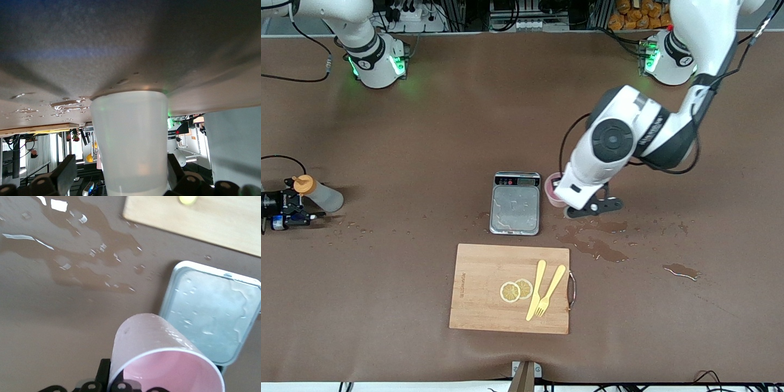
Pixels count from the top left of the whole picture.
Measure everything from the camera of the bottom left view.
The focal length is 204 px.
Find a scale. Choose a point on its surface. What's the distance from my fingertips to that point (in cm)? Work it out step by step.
Where the fingertips would meet: at (111, 378), depth ≈ 16.4 cm
Scale: at (217, 315), depth ≈ 31.1 cm
Forward = object depth − fingertip depth = 31.1 − 16.4 = 14.7 cm
Right of the fingertips ≈ 15.3 cm
Down from the fingertips ≈ -4.1 cm
Total distance = √(forward² + right² + down²) = √(14.7² + 15.3² + (-4.1)²) = 21.6 cm
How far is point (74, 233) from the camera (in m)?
0.307
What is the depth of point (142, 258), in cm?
32.0
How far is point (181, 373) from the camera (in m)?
0.176
